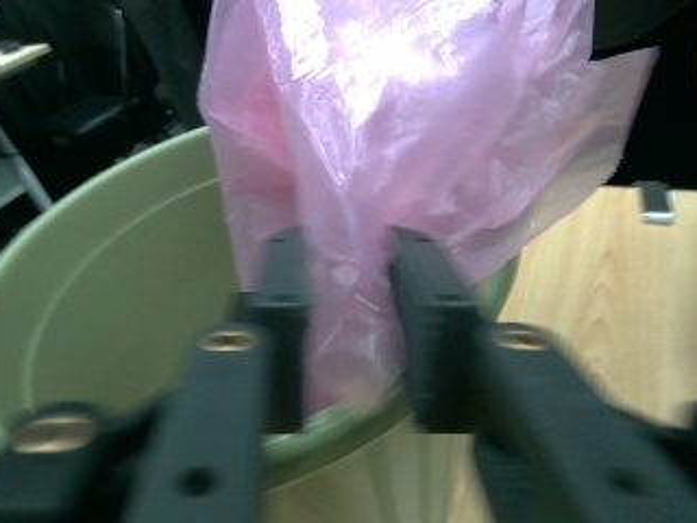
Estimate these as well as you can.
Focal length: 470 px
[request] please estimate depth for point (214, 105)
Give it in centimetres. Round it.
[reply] 16
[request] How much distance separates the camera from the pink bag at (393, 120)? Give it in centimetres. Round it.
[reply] 11
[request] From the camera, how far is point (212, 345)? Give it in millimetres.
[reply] 73
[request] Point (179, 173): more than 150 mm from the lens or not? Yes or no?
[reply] Yes
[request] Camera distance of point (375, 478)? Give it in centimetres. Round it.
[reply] 13
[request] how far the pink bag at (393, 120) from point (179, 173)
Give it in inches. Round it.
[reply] 8
